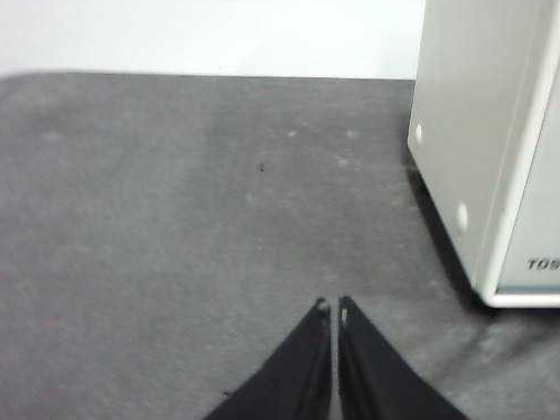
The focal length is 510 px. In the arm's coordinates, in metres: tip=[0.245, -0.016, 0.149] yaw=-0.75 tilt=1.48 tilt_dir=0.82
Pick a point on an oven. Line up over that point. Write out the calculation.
Oven: at (551, 112)
Spot straight below the gripper: below the image
Gap right in the image ≈ 0.095 m
Gap up in the image ≈ 0.123 m
Image right, in the arm's axes = (cos(yaw), sin(yaw)) = (cos(-0.75), sin(-0.75)) = (0.732, -0.682)
Image up, in the arm's axes = (-sin(yaw), cos(yaw)) = (0.682, 0.732)
Move = gap right * image right + gap up * image up = 0.095 * (0.732, -0.682) + 0.123 * (0.682, 0.732) = (0.153, 0.025) m
Target = tip + move = (0.245, -0.016) + (0.153, 0.025) = (0.398, 0.009) m
Distance to move = sqrt(0.153^2 + 0.025^2) = 0.155 m
Lined up already (within 0.02 m)? 0.155 >= 0.02, so no
